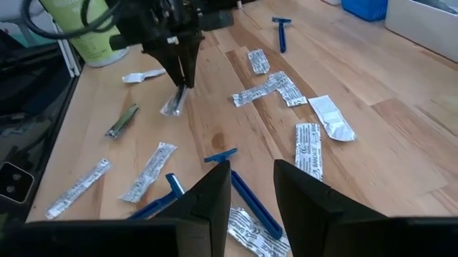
Input: Teleop check — nudging the hand 16 cm forward, would it still be short of the blue handle @ (273, 227)?
Options: Yes | No
Output: No
Input: In image terms, is the blue razor @ (161, 202) left of the end effector?
Options: No | Yes
Output: Yes
Input: In the end effector frame, what up/down move lines me up with the blue handle @ (273, 227)?
Options: 10.4 cm down | 10.4 cm up
Output: 10.4 cm down
Input: I need the approach-axis distance from the fingertips to the blue razor @ (161, 202).
Options: 22.5 cm | 11.2 cm
Output: 11.2 cm
